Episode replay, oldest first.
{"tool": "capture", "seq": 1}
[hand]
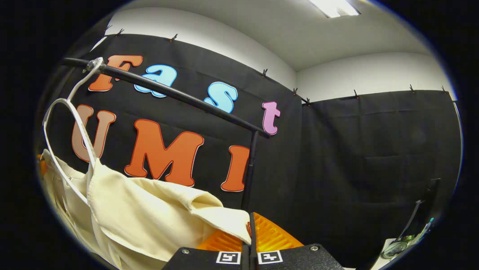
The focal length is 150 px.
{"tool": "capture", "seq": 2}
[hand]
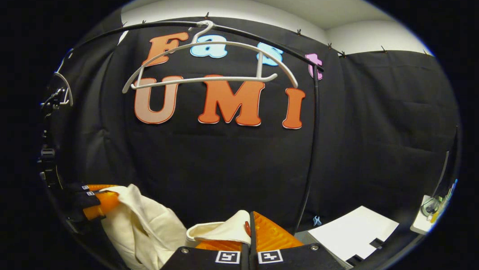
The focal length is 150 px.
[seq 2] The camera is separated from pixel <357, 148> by 917 mm.
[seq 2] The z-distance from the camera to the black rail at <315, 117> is 476 mm.
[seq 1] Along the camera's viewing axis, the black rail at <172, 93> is 218 mm out.
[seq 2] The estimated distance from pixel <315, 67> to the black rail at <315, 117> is 216 mm.
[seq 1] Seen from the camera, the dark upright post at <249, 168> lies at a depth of 376 mm.
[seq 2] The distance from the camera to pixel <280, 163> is 905 mm.
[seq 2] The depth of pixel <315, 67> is 416 mm.
